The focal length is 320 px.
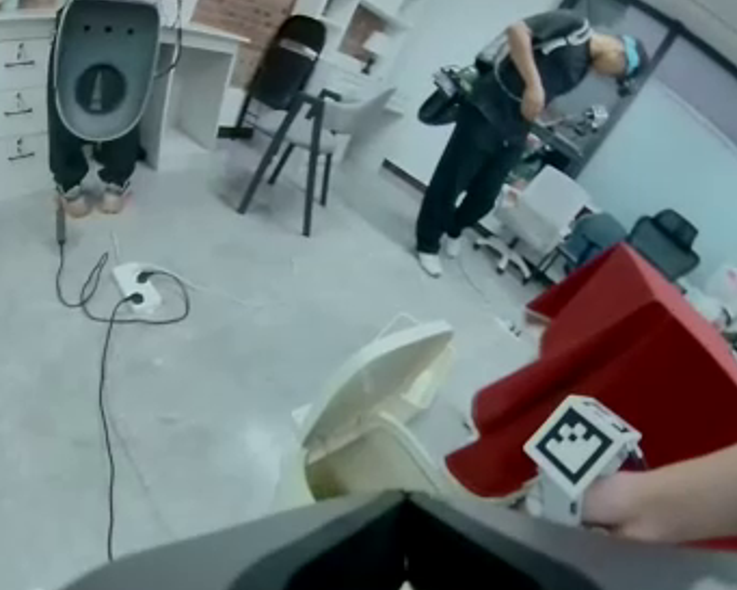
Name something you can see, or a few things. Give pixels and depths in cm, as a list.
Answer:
- bin (372, 420): 50.0 cm

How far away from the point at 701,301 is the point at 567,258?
109.0cm

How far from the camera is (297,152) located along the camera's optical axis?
2219 mm

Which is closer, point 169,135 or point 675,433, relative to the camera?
point 675,433

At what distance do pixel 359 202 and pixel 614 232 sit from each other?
6.484 ft

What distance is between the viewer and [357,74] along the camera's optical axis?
6.588 feet

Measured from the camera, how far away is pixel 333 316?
1.267 metres

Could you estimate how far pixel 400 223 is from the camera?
2.268 meters

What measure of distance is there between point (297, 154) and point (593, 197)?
98.70 inches

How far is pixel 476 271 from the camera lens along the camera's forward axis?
221.6cm

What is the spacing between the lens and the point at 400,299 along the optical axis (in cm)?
155.5

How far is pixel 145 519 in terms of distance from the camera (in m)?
0.535

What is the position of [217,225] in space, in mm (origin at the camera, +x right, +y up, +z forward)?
(-676, 316, 1409)

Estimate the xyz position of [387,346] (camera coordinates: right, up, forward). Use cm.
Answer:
(1.7, -4.7, 29.1)

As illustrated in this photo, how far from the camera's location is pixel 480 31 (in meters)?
2.295

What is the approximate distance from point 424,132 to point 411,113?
21.4 cm

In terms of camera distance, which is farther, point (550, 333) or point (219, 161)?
point (219, 161)

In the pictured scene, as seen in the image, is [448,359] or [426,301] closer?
[448,359]
